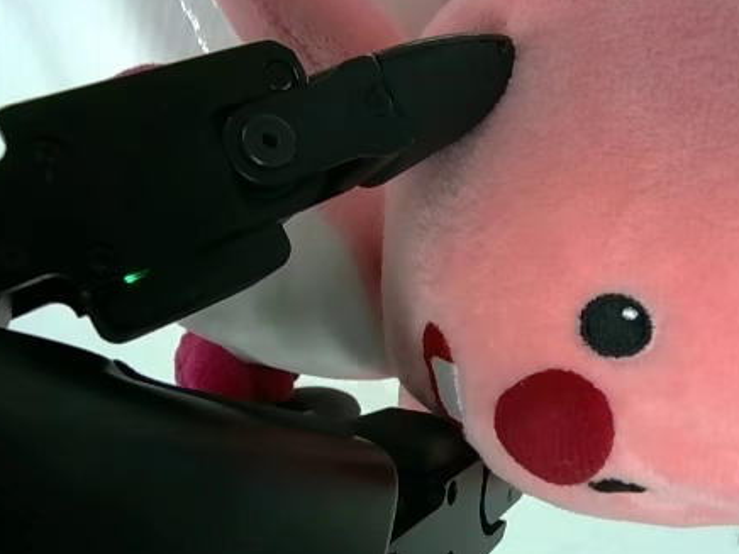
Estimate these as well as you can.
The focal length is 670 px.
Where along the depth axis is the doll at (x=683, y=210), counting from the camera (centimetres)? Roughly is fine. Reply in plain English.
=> The camera's distance to the doll at (x=683, y=210) comes out to 10 cm.
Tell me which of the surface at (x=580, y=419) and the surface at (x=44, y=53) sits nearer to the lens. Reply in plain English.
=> Measured from the camera, the closer of the surface at (x=580, y=419) and the surface at (x=44, y=53) is the surface at (x=580, y=419).
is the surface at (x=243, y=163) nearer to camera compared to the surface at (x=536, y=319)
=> Yes.
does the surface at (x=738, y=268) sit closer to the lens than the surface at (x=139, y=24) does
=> Yes.
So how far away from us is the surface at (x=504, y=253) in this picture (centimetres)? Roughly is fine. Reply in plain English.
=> From the look of it, the surface at (x=504, y=253) is 11 cm from the camera.
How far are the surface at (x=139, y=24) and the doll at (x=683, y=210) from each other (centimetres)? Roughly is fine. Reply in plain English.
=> As the crow flies, the surface at (x=139, y=24) to the doll at (x=683, y=210) is 18 cm.
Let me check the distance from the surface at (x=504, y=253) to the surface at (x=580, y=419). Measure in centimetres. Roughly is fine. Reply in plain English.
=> The straight-line distance between the surface at (x=504, y=253) and the surface at (x=580, y=419) is 3 cm.
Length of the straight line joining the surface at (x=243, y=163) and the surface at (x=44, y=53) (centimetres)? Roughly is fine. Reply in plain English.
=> The surface at (x=44, y=53) lies at a distance from the surface at (x=243, y=163) of about 19 cm.
